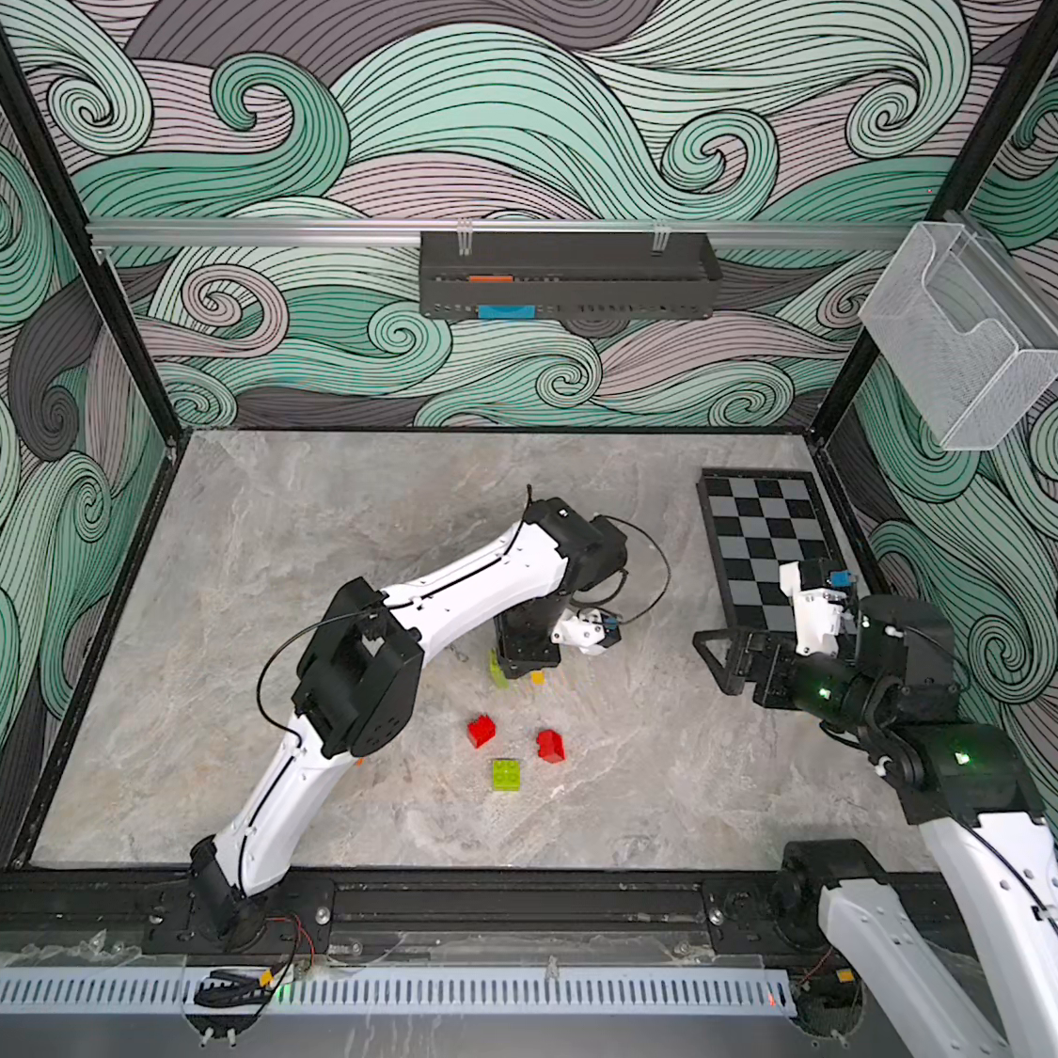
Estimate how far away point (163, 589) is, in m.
1.03
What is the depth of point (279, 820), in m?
0.60
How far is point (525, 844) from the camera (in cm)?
80.0
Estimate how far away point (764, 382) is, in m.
1.22
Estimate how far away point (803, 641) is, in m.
0.64
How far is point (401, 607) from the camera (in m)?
0.56
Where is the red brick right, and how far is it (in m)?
(551, 747), 0.842 m
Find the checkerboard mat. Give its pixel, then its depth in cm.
(759, 522), 106.0 cm
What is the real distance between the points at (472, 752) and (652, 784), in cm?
22.5
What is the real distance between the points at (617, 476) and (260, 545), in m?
0.60
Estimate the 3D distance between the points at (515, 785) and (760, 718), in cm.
33.7
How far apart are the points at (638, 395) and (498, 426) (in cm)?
25.8
